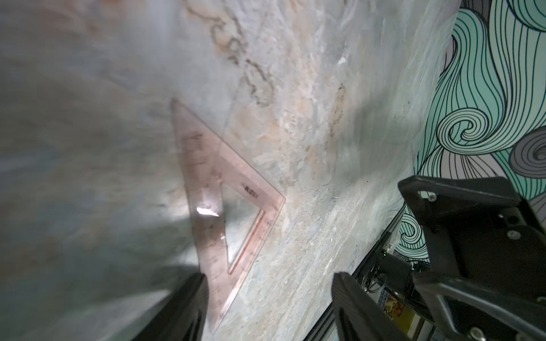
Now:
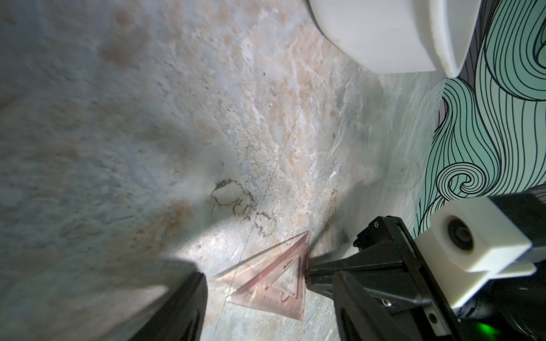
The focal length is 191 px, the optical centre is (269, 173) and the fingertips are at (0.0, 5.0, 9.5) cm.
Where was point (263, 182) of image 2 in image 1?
[255, 12]
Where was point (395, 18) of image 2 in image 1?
out of view
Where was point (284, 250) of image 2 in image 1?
[285, 139]
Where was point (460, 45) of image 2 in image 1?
out of view
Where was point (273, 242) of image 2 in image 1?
[270, 119]
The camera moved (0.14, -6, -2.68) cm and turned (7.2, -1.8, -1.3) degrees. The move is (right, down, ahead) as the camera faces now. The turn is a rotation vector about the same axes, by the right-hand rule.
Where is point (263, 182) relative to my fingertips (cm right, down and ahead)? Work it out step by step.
In image 1: (255, 12)
Lens distortion: small
Without the rotation = (255, 12) rotated by (-7.2, 1.8, 1.3) degrees = (265, 49)
Parallax in y = 49 - 182 = -133 px
Pixels from centre = 49 - 173 = -124 px
Depth = (focal length × move down - pixels from centre × move ahead) / parallax = (191 × (-6) - (-124) × (-2.68)) / (-133) = (-1146 - 332.32) / (-133) = -1478.32 / (-133) = 11.1 cm
Right of the camera = (x - centre x) × depth / focal length = (263 - 269) × 11.1 / 191 = -0.3 cm
Down from the camera = (y - centre y) × depth / focal length = (182 - 173) × 11.1 / 191 = 0.5 cm
Offset = (right, down, depth) - fingertips = (-0.3, 0.5, 11.1) - (0.0, 5.0, 9.5) = (-0.3, -4.5, 1.6) cm
If I closed now, would that point be between the fingertips? no
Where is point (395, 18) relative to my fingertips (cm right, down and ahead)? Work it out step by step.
In image 1: out of view, so can't triangulate
Depth ≈ 9.0 cm
Right of the camera ≈ 6.0 cm
Down from the camera ≈ -6.9 cm
Offset = (right, down, depth) - fingertips = (6.0, -6.9, 9.0) - (0.0, 5.0, 9.5) = (6.0, -11.9, -0.5) cm
If I closed now, would that point be between the fingertips? no
